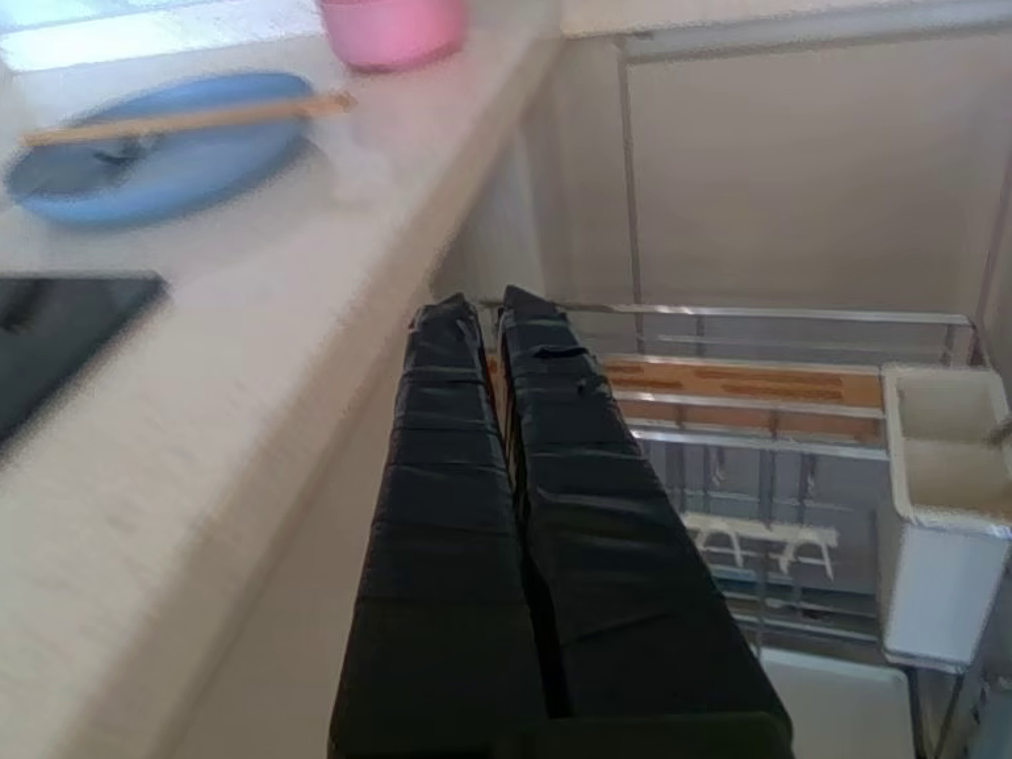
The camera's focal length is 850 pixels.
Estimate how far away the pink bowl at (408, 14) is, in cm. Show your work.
Real span ≈ 11.0 cm
Opposite edges: (324, 30), (468, 4)
Span in the image = √((468 − 324)² + (30 − 4)²) = 146 px
Distance from the camera = focal length × real span / span in the image = 850 × 11.0 / 146 = 64.0 cm
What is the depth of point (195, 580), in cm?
27.1
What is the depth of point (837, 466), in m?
0.648
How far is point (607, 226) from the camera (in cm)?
86.0
